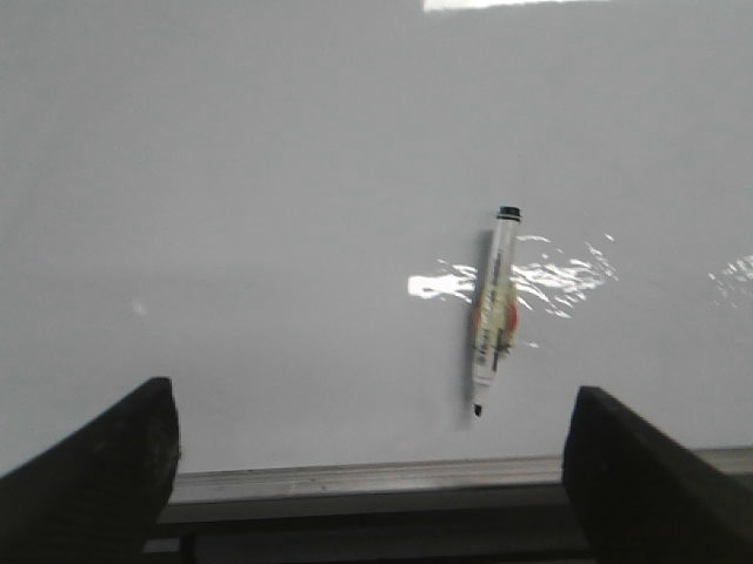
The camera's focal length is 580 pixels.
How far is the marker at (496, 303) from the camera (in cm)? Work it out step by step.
True span ≈ 10.9 cm
Endpoints: (493, 378), (500, 208)
Apparent span = √((500 - 493)² + (378 - 208)²) = 170 px
Depth = focal length · true span / apparent span = 580 · 10.9 / 170 = 37.2 cm
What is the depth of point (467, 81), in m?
0.407
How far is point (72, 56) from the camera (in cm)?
40.1
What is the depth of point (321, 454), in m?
0.384
